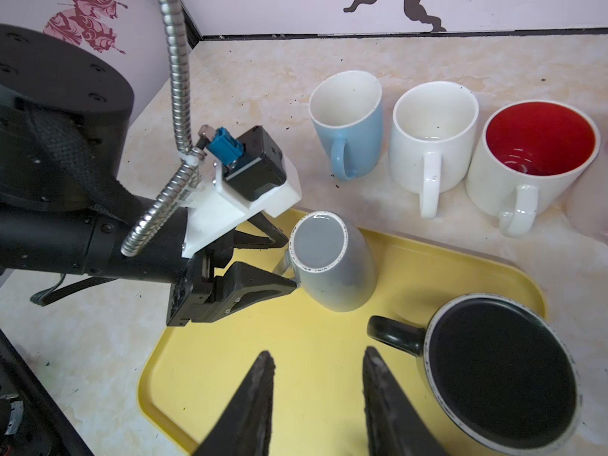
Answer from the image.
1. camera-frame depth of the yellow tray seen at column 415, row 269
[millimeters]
277 mm.
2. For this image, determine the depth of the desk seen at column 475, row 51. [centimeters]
37.6 cm.
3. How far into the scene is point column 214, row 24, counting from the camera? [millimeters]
648 mm.
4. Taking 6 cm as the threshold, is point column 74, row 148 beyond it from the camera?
Yes.
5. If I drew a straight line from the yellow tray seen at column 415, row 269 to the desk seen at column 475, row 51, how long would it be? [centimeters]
34.7 cm.
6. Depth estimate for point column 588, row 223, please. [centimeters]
22.2 cm.
